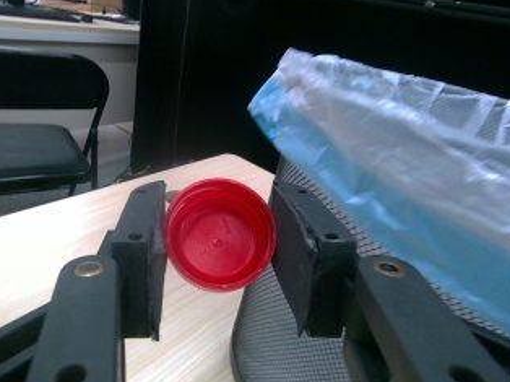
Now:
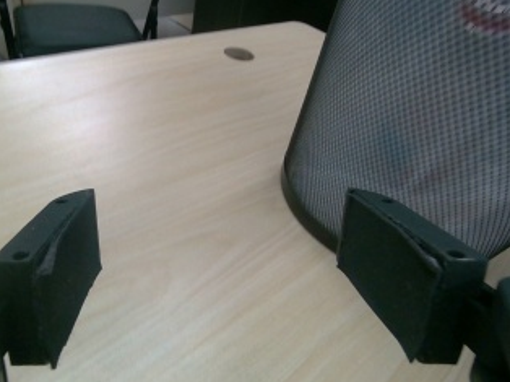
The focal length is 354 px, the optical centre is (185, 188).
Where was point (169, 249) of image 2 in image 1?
out of view
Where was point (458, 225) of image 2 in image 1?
out of view
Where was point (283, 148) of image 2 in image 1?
[230, 316]
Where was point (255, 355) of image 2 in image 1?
out of view
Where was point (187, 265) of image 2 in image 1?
out of view
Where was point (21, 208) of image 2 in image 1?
out of view
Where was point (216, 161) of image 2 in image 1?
[165, 345]
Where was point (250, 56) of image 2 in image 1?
hidden
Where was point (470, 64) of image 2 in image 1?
hidden
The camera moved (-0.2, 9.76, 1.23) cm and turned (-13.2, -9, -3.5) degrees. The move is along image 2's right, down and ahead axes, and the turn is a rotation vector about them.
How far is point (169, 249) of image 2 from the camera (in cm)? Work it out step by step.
Match in image 1: out of view, so can't triangulate
Depth ≈ 27.1 cm
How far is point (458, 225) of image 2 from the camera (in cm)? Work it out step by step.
Match in image 1: out of view, so can't triangulate
Depth ≈ 22.5 cm
